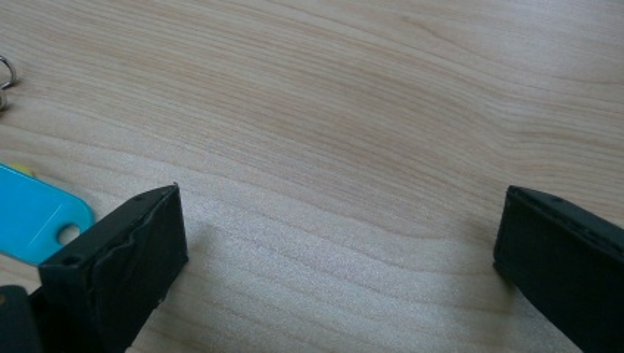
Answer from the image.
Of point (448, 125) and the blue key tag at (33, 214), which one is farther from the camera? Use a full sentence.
In terms of distance to the camera, between the blue key tag at (33, 214) and point (448, 125) the larger belongs to point (448, 125).
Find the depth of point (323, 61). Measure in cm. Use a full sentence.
The estimated depth of point (323, 61) from the camera is 13.3 cm.
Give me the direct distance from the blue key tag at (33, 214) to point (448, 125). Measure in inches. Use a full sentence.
The vector from the blue key tag at (33, 214) to point (448, 125) has a length of 5.5 in.
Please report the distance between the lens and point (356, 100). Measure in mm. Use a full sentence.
The estimated depth of point (356, 100) from the camera is 124 mm.
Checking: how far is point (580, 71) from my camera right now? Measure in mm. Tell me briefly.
Point (580, 71) lies at roughly 132 mm from the camera.
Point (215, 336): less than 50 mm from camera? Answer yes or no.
no
